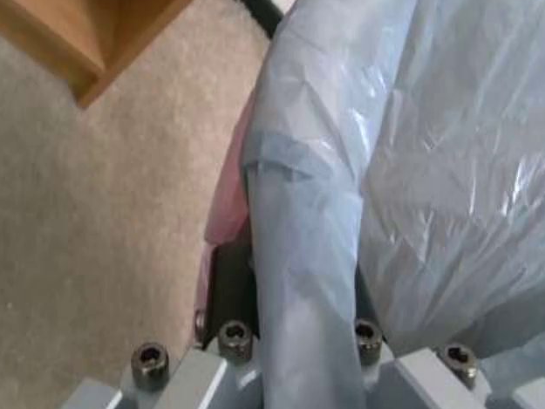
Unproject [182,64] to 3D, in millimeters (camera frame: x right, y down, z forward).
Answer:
(-142, -165, 666)

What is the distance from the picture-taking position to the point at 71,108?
49.0 centimetres

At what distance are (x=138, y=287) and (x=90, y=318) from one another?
0.237 ft

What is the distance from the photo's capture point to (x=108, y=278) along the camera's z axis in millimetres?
485

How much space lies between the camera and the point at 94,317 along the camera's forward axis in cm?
46.2

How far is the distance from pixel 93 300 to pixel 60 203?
9.0 centimetres

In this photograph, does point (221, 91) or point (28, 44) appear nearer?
point (28, 44)

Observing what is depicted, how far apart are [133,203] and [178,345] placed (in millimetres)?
152

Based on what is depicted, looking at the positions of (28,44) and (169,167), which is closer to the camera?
(28,44)

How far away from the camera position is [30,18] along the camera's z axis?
1.331 ft

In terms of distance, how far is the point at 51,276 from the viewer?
1.415 ft

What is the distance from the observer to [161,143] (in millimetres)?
596

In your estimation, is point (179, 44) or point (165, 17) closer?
point (165, 17)

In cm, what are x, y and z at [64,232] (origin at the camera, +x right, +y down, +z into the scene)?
(-23.2, 2.3, 45.3)

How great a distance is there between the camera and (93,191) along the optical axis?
1.613ft

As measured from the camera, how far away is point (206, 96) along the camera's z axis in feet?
2.281

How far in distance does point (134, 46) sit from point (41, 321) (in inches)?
9.22
